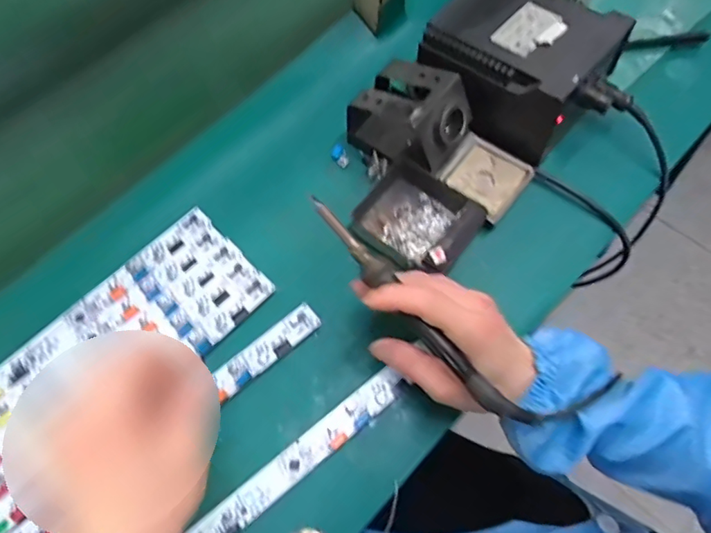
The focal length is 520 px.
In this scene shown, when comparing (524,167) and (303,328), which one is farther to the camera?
(524,167)

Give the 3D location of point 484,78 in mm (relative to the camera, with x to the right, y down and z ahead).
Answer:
(107, -157, 438)

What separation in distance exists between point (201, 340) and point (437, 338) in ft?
0.616

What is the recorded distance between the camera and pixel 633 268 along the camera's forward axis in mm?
1234

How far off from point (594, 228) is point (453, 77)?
0.186m

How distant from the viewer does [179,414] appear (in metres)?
0.278

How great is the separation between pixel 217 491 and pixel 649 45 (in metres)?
0.549

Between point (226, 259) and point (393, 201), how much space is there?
0.520 feet

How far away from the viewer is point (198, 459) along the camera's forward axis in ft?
0.893

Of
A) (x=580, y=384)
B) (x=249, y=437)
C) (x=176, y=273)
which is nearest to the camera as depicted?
(x=580, y=384)

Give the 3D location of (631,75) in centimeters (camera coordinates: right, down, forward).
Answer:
(29.7, -20.6, 57.5)

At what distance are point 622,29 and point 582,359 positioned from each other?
261mm

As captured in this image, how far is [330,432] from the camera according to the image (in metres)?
0.380

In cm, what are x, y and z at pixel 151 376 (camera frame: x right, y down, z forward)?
(-11.3, 6.1, 28.2)

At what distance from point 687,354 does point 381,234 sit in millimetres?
1022

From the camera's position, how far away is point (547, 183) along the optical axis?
469 millimetres

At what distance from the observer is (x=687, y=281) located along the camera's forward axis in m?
1.218

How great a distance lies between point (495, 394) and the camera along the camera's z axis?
334 millimetres

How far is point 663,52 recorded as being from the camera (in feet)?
1.697

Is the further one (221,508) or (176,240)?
(176,240)

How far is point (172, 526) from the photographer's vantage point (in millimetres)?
255

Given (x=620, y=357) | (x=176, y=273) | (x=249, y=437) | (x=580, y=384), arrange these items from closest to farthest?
(x=580, y=384) < (x=249, y=437) < (x=176, y=273) < (x=620, y=357)

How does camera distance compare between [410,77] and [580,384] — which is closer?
[580,384]
